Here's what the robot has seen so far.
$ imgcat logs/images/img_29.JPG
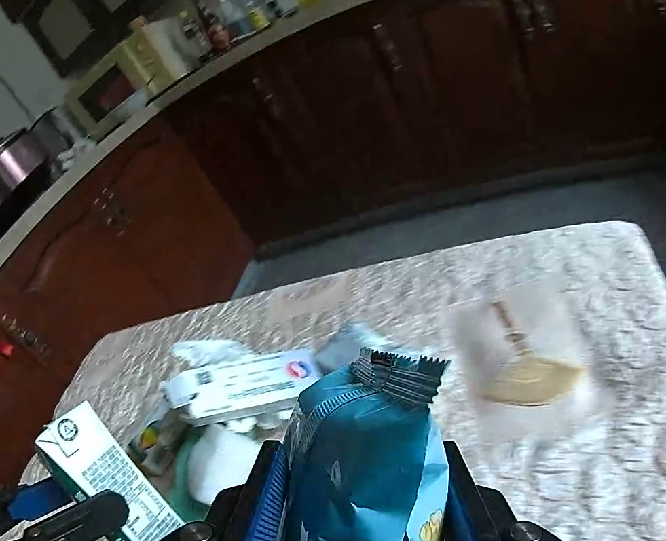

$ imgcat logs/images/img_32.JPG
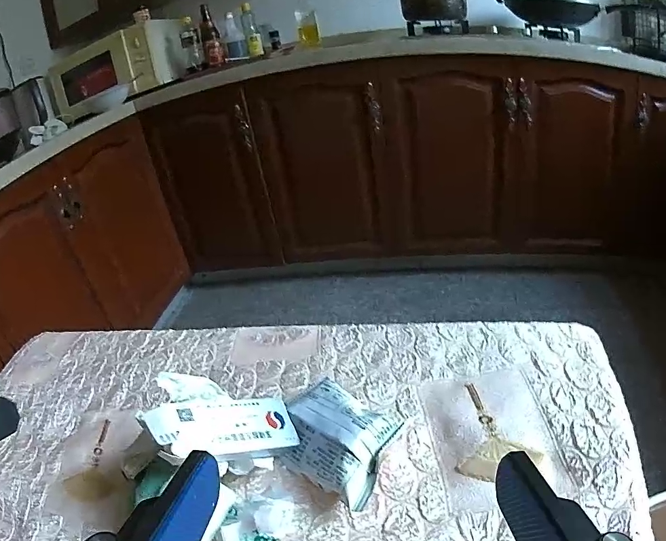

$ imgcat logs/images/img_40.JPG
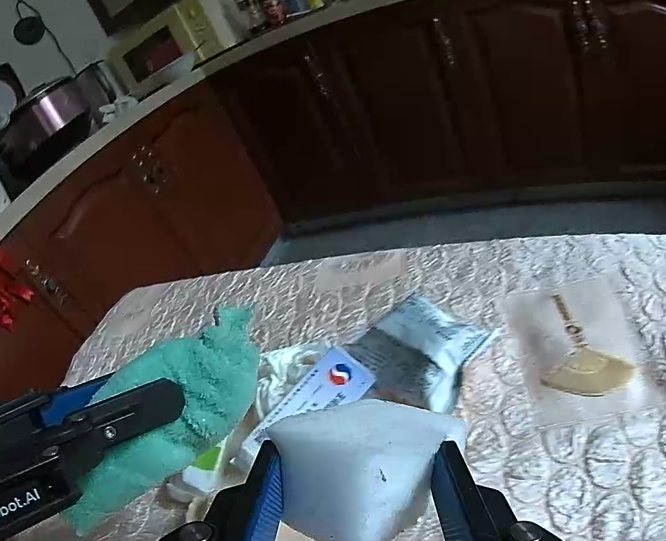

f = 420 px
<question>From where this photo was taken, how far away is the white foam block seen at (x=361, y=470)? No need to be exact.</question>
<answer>9 cm</answer>
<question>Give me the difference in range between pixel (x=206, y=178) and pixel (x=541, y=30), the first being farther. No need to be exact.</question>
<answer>32 cm</answer>
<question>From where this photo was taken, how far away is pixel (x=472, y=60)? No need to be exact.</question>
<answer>106 cm</answer>
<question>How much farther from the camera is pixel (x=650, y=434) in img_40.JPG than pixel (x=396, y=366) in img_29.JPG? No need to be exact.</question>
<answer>10 cm</answer>
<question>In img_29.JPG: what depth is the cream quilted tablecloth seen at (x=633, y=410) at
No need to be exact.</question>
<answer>21 cm</answer>
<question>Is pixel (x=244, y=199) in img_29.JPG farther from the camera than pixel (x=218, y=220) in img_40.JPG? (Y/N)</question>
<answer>Y</answer>
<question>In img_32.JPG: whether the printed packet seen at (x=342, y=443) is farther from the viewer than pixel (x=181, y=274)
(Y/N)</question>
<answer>N</answer>
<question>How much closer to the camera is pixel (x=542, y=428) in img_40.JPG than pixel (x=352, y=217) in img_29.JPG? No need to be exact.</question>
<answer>124 cm</answer>
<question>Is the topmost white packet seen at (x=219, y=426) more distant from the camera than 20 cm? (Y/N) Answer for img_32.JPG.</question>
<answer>Y</answer>
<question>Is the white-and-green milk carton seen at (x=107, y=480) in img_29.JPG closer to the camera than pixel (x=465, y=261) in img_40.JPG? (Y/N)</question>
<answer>Y</answer>
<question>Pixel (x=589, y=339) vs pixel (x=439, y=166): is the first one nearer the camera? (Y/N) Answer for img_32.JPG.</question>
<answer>Y</answer>
